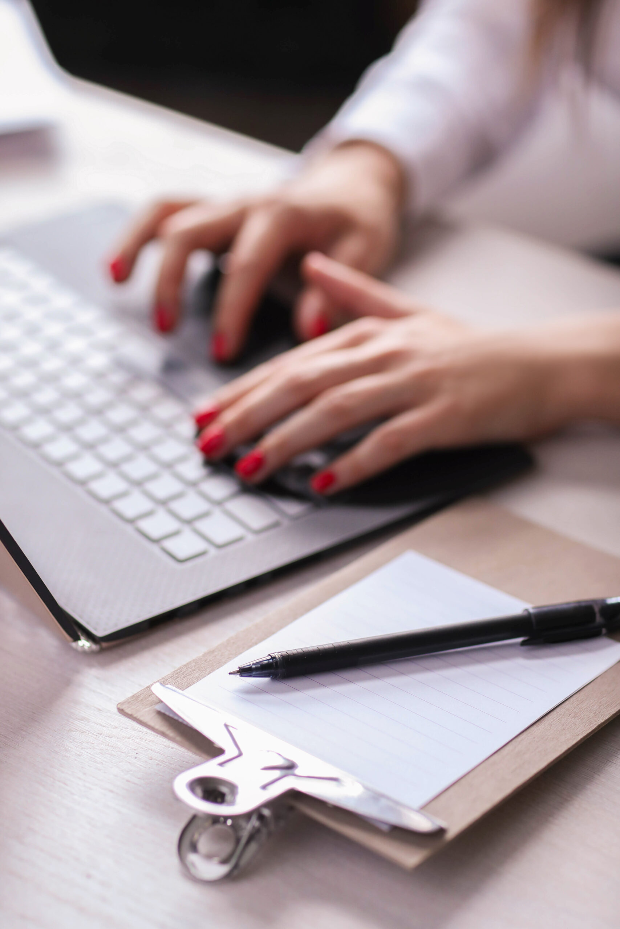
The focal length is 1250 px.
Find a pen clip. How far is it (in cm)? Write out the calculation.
Pixel: (564, 634)
Edge pixels: (521, 642), (604, 628)
Apparent span = √((604 − 521)² + (642 − 628)²) = 84 px
Actual span ≈ 2.8 cm
Depth = focal length × actual span / apparent span = 1250 × 2.8 / 84 = 41.7 cm
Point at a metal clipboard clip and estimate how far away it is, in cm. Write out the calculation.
Pixel: (260, 790)
Edge pixels: (177, 778), (444, 826)
Apparent span = √((444 − 177)² + (826 − 778)²) = 271 px
Actual span ≈ 7.9 cm
Depth = focal length × actual span / apparent span = 1250 × 7.9 / 271 = 36.4 cm
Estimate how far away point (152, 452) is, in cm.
50.3
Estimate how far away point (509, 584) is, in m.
0.441
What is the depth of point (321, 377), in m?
0.523
